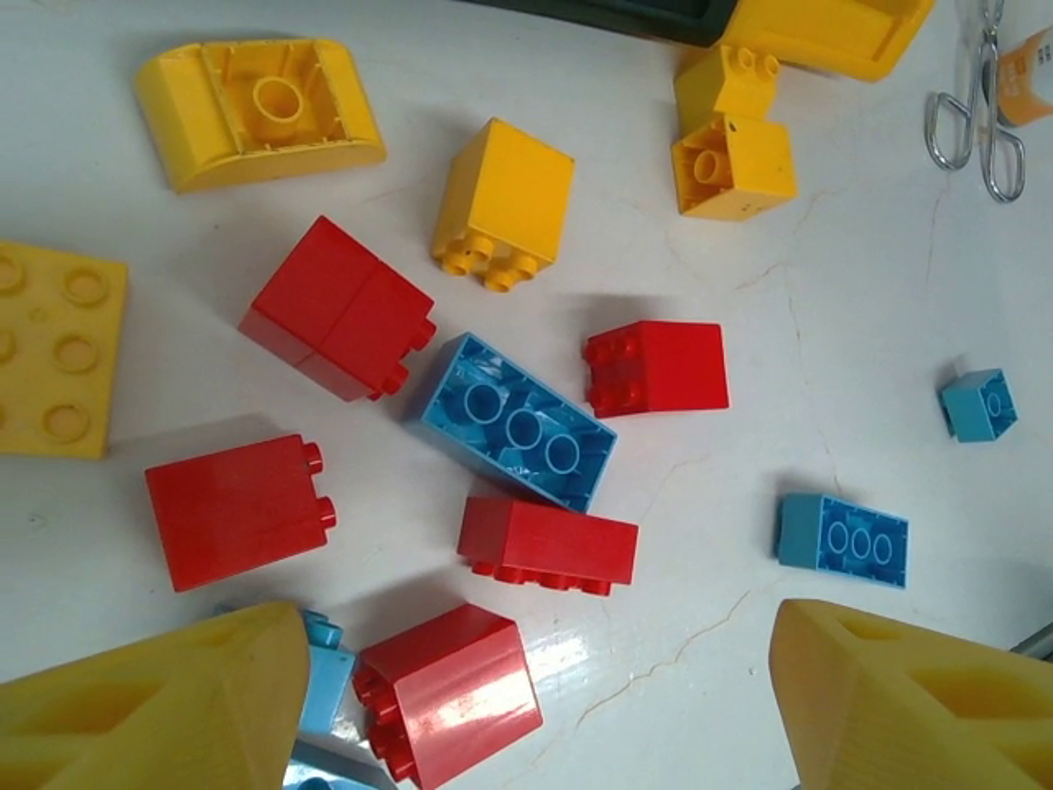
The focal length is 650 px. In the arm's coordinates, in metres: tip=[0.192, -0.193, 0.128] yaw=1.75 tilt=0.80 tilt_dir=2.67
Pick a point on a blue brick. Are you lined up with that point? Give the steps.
Blue brick: at (519, 420)
Where the gripper would land, going straight down: (333, 568)
Error right in the picture ≈ 0.053 m
Error up in the picture ≈ 0.044 m
Picture right, in the arm's axes = (cos(yaw), sin(yaw)) = (cos(1.75), sin(1.75)) = (-0.178, 0.984)
Picture up, in the arm's axes = (-sin(yaw), cos(yaw)) = (-0.984, -0.178)
Move = error right × picture right + error up × picture up = 0.053 × (-0.178, 0.984) + 0.044 × (-0.984, -0.178) = (-0.053, 0.044) m
Target = tip + move = (0.192, -0.193) + (-0.053, 0.044) = (0.139, -0.149) m
Distance to move = √((-0.053)² + 0.044²) = 0.069 m
Lined up (within 0.02 m)? 0.069 ≥ 0.02, so no
